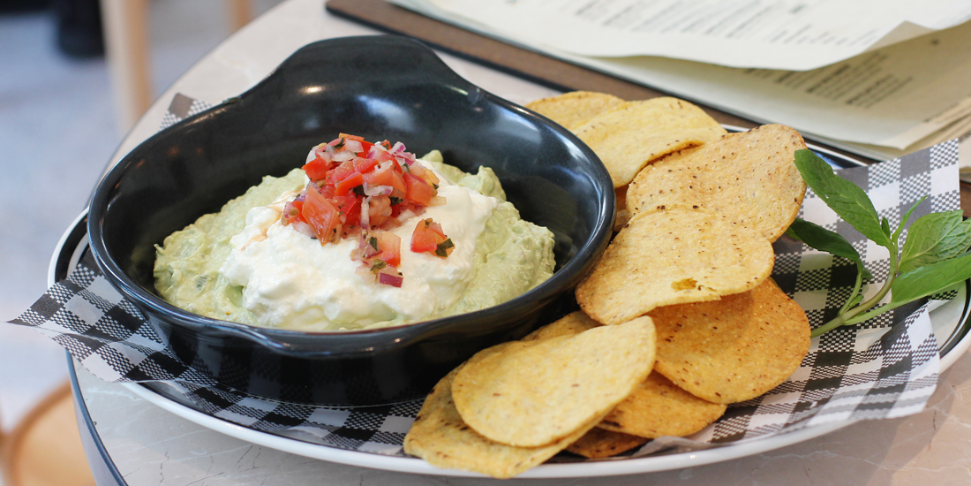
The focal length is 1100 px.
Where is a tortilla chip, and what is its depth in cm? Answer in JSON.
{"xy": [553, 382], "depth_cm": 28.9}
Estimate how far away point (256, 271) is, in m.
0.34
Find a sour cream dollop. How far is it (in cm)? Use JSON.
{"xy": [334, 276], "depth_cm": 33.5}
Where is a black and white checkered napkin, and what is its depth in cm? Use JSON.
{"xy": [786, 408], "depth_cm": 30.2}
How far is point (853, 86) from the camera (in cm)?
49.8
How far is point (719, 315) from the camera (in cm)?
32.5
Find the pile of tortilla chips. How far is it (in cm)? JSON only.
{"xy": [643, 301], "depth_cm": 30.8}
